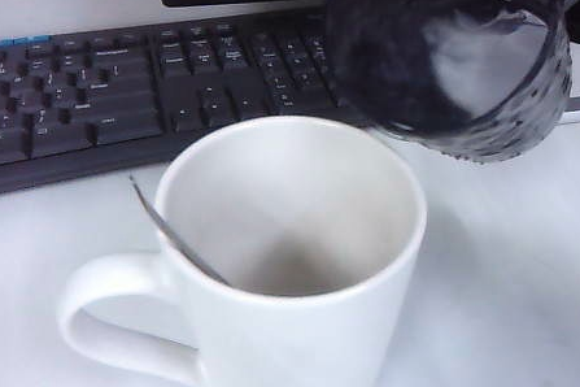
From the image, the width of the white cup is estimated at 3.4 inches.
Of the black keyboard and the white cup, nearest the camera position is the white cup.
